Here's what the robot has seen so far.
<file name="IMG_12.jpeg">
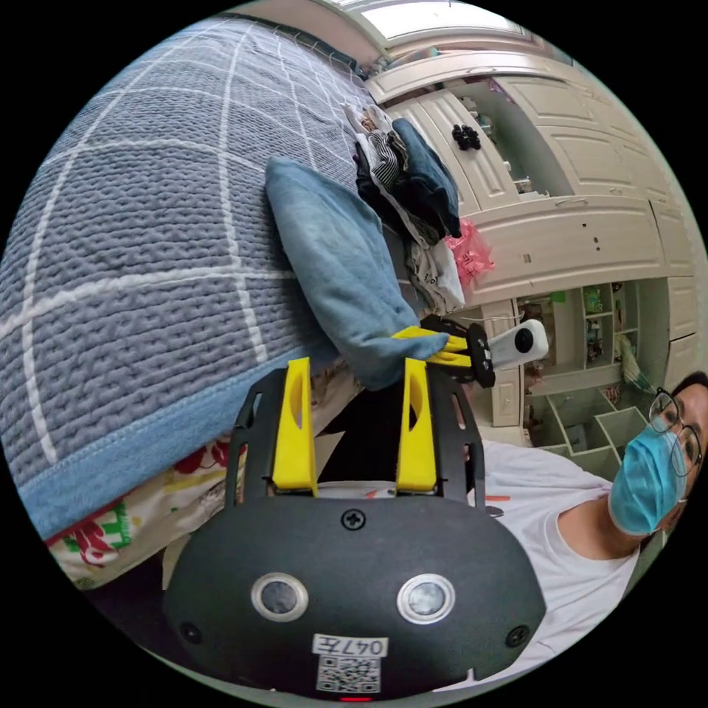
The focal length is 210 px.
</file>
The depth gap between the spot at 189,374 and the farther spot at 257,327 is 5.2 centimeters.
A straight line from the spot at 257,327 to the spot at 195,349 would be 5.6 centimeters long.
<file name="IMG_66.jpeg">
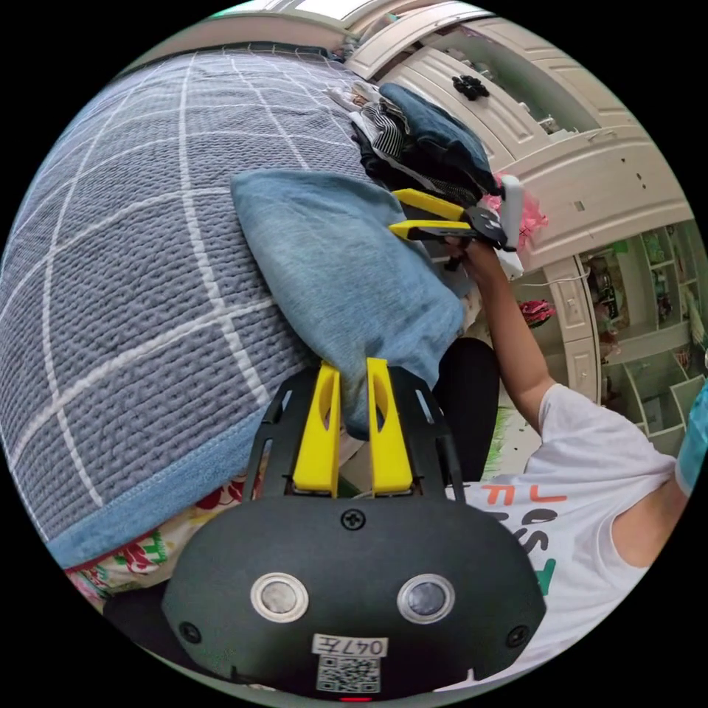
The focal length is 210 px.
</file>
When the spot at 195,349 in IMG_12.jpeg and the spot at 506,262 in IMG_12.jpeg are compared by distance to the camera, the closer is the spot at 195,349 in IMG_12.jpeg.
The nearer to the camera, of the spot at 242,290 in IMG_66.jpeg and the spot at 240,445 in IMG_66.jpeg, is the spot at 240,445 in IMG_66.jpeg.
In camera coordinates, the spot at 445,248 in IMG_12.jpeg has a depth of 59.7 centimeters.
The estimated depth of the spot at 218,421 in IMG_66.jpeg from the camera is 13.0 centimeters.
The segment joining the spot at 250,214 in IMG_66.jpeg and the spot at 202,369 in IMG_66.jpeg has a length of 13.5 centimeters.
